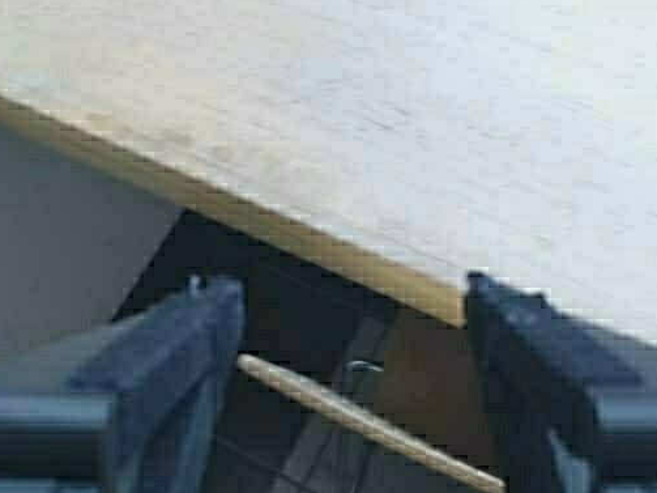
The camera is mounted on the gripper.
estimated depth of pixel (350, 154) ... 57 centimetres
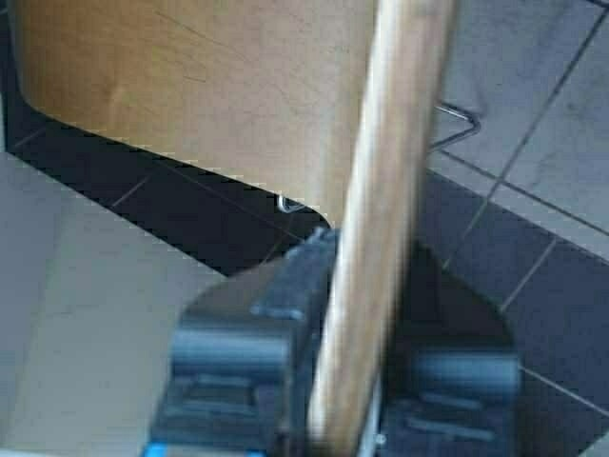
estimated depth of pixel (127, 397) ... 79 centimetres
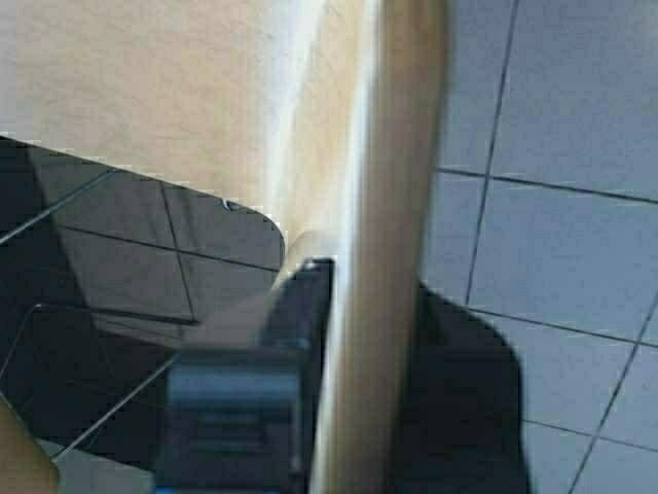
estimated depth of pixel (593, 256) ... 102 centimetres
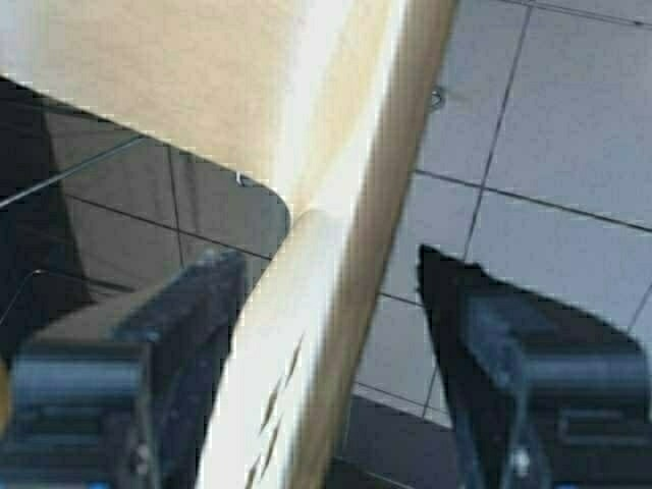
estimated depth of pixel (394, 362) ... 131 centimetres
